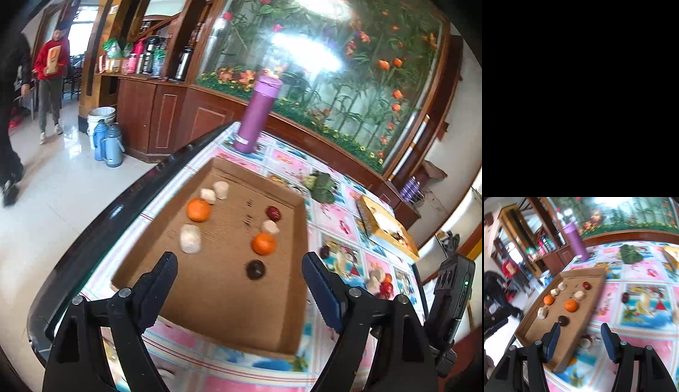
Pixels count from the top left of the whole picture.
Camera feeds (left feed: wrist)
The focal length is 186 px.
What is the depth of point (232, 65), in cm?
109.2
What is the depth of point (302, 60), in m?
0.970
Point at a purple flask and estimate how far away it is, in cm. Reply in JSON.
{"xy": [257, 116], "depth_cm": 44.0}
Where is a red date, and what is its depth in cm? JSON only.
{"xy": [273, 212], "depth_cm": 32.8}
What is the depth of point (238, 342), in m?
0.165
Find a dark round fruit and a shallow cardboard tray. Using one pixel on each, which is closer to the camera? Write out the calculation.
Dark round fruit: at (255, 269), depth ≈ 22.4 cm
Shallow cardboard tray: at (211, 304), depth ≈ 19.1 cm
Compare the depths: 19.1 < 22.4
Closer to the camera: shallow cardboard tray
